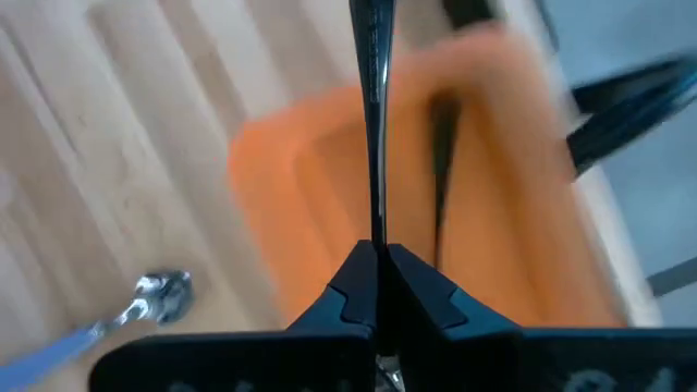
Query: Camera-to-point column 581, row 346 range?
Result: 36 mm
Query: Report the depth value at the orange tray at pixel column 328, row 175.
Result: 210 mm
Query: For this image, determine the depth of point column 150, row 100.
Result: 207 mm
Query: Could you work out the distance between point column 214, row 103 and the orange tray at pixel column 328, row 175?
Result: 79 mm
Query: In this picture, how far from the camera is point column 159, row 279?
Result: 213 mm
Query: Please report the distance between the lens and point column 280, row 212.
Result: 213 mm
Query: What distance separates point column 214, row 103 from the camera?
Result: 206 mm
